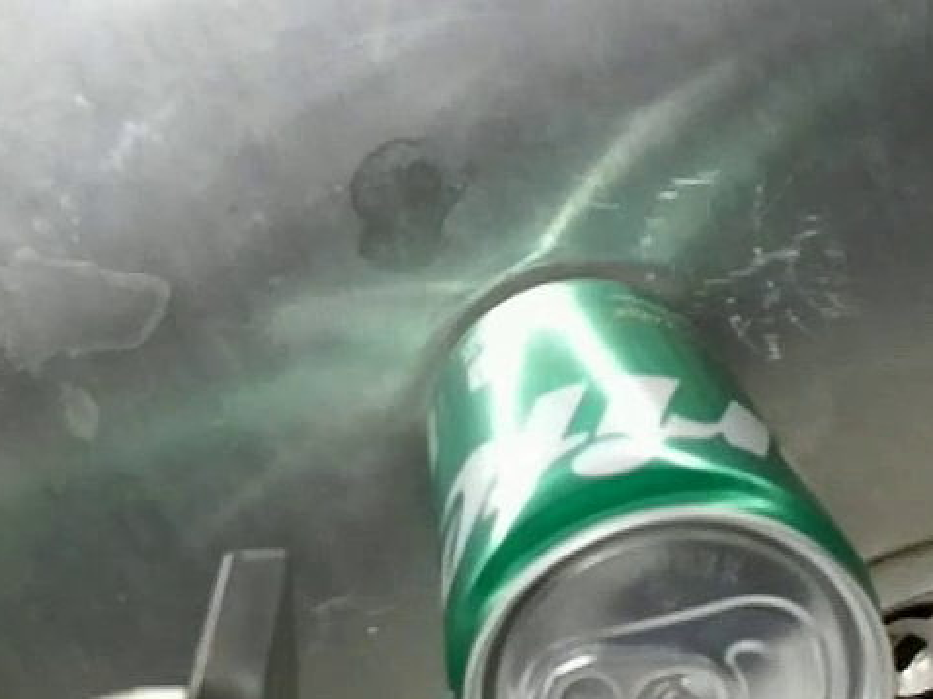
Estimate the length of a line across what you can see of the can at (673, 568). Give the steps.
True span ~ 5.0 cm
Endpoints: (446, 633), (835, 522)
Apparent span = sqrt((835 - 446)**2 + (633 - 522)**2) = 405 px
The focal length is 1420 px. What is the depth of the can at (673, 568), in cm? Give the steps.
Distance = focal length * true span / apparent span = 1420 * 5.0 / 405 = 17.5 cm
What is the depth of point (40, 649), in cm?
29.0
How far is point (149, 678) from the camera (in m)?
0.293
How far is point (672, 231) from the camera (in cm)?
26.2
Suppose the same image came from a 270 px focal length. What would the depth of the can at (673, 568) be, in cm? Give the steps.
Distance = focal length * true span / apparent span = 270 * 5.0 / 405 = 3.3 cm
